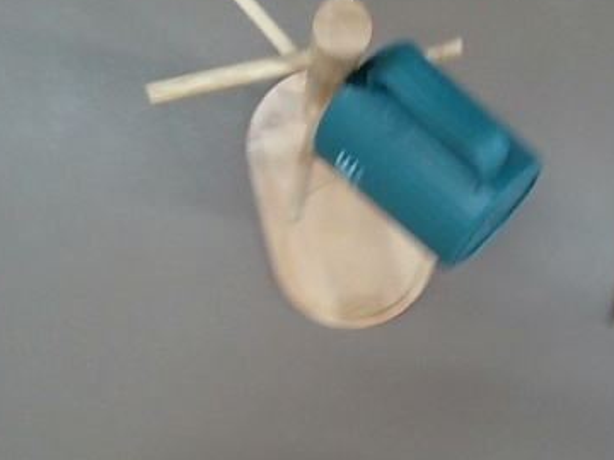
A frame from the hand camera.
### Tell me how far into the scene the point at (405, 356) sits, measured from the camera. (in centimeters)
It's about 57.8cm away.

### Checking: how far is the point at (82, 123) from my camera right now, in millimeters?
Somewhere near 561mm.

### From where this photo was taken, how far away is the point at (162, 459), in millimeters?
About 575mm.

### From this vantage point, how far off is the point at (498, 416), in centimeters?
58.3cm.

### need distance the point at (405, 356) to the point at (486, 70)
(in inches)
I'd say 10.3in.

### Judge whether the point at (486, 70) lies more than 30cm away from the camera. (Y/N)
Y.

